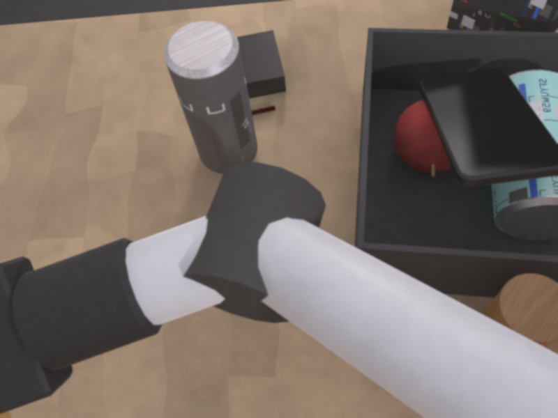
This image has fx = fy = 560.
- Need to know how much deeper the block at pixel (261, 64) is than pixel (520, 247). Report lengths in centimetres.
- 8.3 cm
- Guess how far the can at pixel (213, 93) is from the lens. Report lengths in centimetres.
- 39.9 cm
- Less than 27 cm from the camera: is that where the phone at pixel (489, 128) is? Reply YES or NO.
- NO
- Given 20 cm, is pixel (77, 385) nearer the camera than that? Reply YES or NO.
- NO
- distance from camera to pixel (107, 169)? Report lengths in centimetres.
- 51.1 cm
